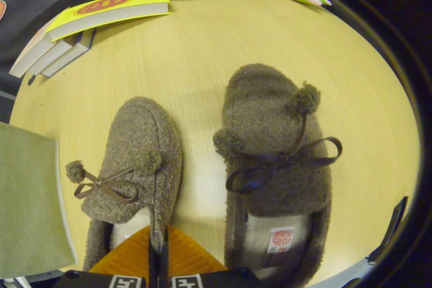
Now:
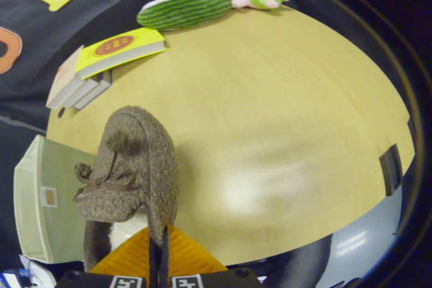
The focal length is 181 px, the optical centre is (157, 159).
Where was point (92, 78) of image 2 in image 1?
[67, 39]
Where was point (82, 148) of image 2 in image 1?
[41, 126]
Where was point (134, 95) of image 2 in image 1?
[117, 63]
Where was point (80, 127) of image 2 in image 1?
[45, 98]
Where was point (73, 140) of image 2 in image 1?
[36, 113]
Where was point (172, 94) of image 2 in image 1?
[165, 65]
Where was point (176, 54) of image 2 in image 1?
[182, 21]
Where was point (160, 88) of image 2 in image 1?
[150, 56]
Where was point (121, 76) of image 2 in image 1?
[104, 39]
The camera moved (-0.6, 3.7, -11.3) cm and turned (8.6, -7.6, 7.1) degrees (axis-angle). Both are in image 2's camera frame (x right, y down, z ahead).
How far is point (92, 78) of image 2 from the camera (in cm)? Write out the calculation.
Match in image 1: (67, 39)
Lens distortion: too large to triangulate
Depth ≈ 47.6 cm
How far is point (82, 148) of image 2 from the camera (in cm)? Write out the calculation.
Match in image 1: (41, 126)
Lens distortion: too large to triangulate
Depth ≈ 52.1 cm
